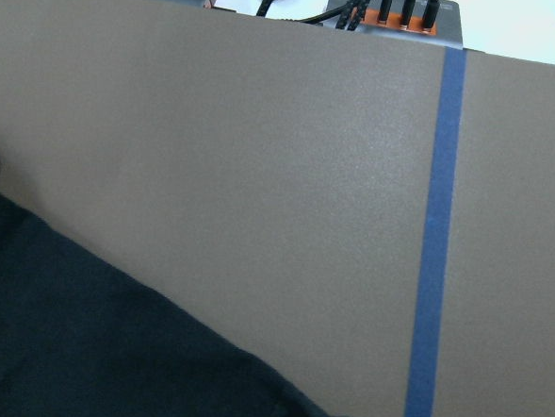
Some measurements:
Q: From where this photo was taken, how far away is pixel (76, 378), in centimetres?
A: Around 16.1 centimetres.
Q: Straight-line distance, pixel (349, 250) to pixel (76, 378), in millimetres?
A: Approximately 114 millimetres.
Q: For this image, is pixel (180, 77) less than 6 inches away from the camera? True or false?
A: false
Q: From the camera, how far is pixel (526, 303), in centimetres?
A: It's roughly 17.2 centimetres from the lens.
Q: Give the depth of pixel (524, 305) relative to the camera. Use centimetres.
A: 17.1 centimetres or so.
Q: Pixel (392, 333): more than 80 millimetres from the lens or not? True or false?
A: true
